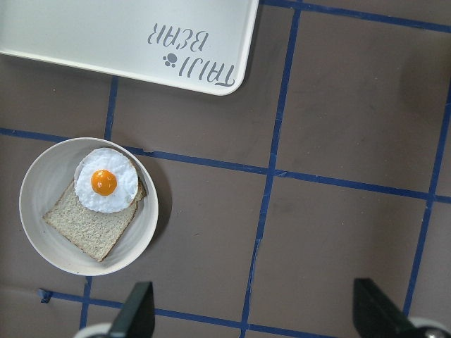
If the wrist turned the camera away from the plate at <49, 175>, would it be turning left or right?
right
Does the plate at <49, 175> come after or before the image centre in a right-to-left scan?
after
